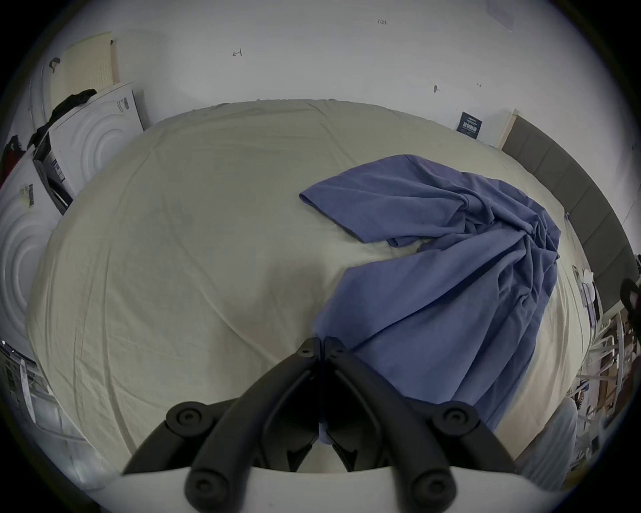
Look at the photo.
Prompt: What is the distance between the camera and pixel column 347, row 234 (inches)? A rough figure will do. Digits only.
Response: 7

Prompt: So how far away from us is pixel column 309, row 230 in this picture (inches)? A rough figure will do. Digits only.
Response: 7

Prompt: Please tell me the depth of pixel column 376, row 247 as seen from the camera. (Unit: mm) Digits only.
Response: 181

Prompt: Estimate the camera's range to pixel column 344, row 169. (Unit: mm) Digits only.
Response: 252

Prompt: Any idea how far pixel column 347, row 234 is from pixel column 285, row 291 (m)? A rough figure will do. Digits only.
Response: 0.08

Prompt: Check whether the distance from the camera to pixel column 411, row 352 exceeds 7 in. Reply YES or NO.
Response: NO

